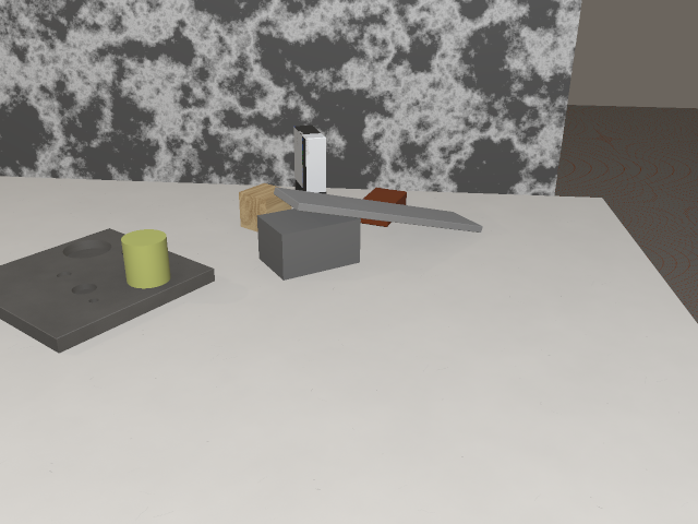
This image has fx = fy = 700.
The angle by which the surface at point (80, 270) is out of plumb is 90°.
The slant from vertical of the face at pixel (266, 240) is 0°.
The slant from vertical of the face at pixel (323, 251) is 0°.
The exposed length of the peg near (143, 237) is 4.2 cm.
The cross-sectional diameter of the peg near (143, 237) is 4.0 cm.
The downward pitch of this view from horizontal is 25°.
